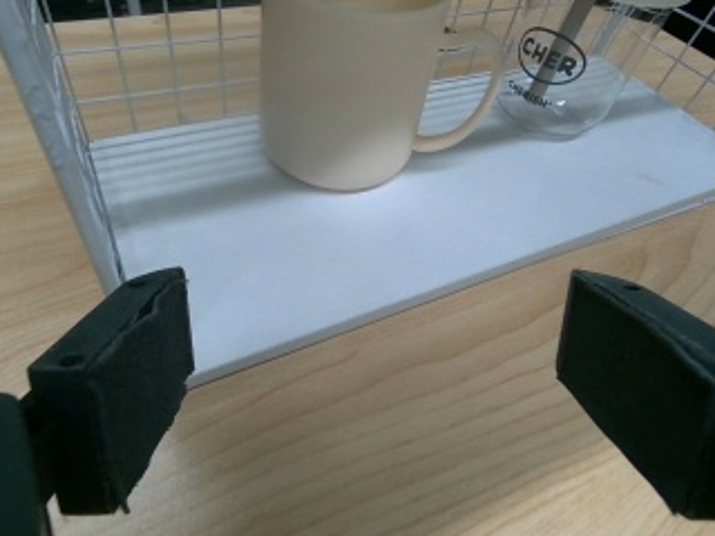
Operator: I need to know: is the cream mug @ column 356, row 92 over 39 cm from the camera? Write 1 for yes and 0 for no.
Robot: 0
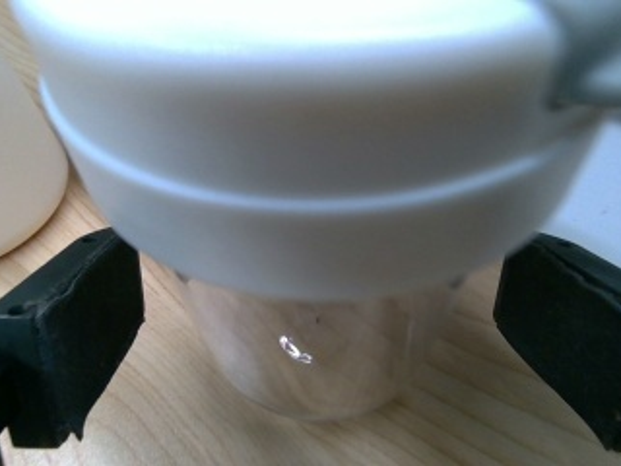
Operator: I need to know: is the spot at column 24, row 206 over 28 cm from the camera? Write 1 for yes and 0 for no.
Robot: 0
